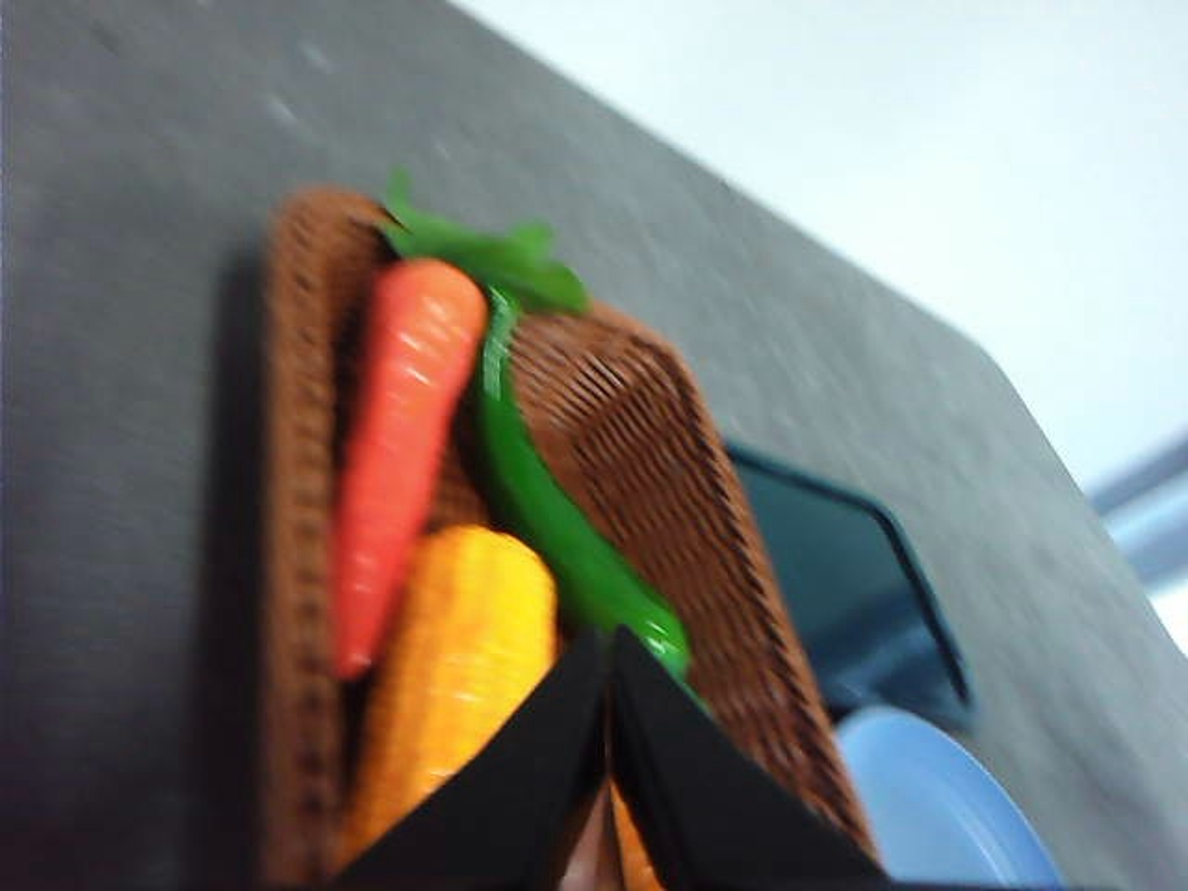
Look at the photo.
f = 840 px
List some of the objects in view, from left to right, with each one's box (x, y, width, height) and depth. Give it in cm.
- brown wicker basket: [262, 187, 610, 697], 39.1 cm
- red toy carrot: [334, 258, 152, 421], 28.0 cm
- yellow toy corn: [340, 525, 217, 340], 22.6 cm
- blue plate: [837, 707, 227, 180], 42.6 cm

